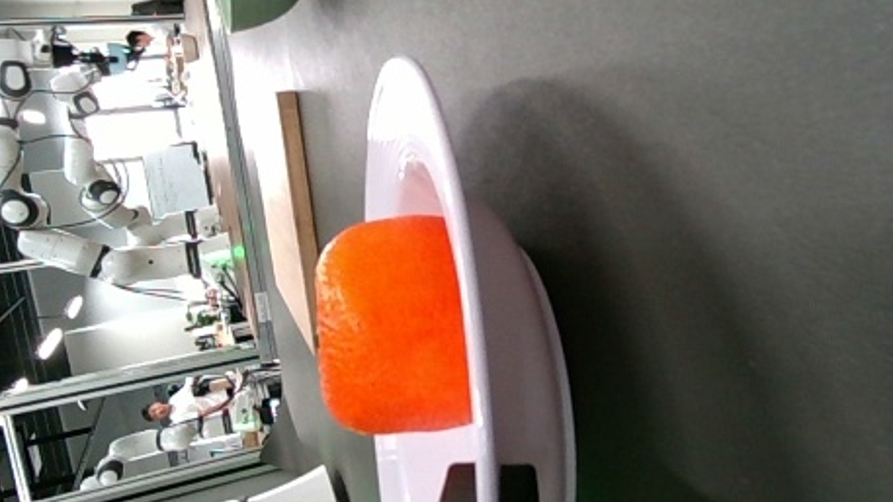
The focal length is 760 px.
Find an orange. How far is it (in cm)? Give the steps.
Position in the image: (387, 280)
Edges: (380, 221), (399, 431)
Size in the image = sqrt((399 - 380)^2 + (431 - 221)^2) = 211 px
Actual size: about 5.8 cm
Distance from the camera = focal length * actual size / size in the image = 760 * 5.8 / 211 = 20.9 cm
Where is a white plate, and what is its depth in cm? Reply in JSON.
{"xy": [520, 397], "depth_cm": 16.0}
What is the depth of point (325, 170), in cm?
55.9
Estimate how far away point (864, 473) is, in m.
0.123
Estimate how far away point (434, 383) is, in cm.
19.5
